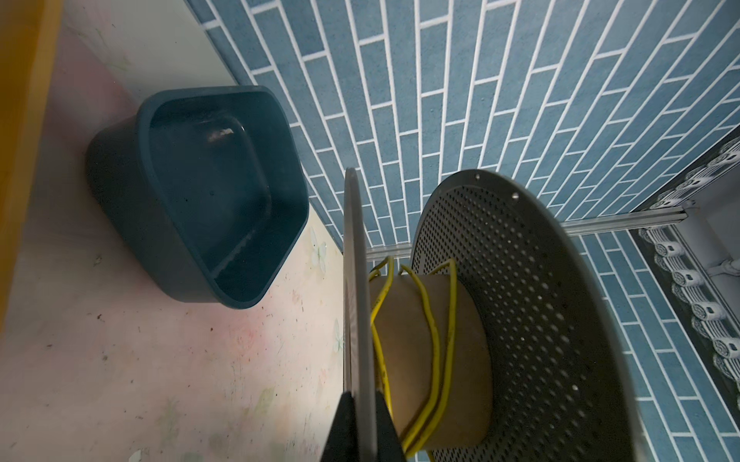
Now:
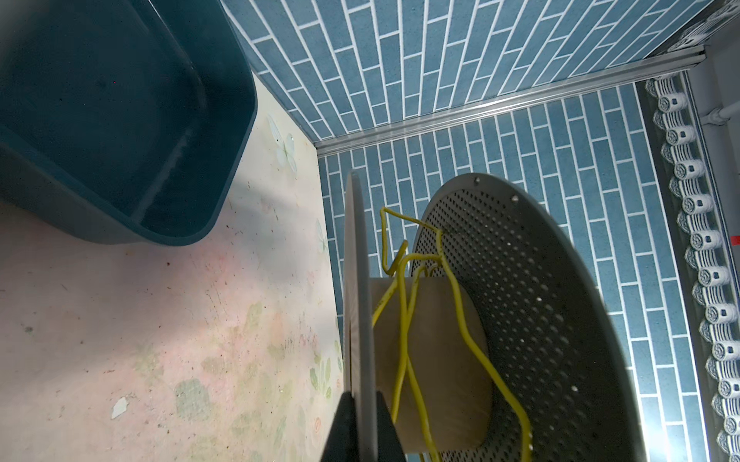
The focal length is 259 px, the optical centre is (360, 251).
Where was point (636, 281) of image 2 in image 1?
[690, 433]
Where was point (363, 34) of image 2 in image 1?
[392, 178]
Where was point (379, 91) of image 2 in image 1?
[401, 217]
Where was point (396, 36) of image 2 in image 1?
[417, 181]
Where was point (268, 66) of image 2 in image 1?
[317, 193]
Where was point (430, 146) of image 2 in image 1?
hidden
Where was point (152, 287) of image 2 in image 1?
[194, 347]
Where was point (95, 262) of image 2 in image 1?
[165, 314]
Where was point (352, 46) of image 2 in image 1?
[382, 185]
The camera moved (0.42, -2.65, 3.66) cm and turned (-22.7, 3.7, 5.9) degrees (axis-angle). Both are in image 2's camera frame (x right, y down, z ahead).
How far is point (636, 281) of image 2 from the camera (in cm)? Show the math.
Same point in image 1: (690, 433)
Lens distortion: small, but non-square pixels can throw off triangulation
Depth by eye ~ 62.8 cm
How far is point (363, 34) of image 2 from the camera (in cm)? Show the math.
Same point in image 1: (392, 178)
Lens distortion: small, but non-square pixels can throw off triangulation
Depth by eye ~ 44.3 cm
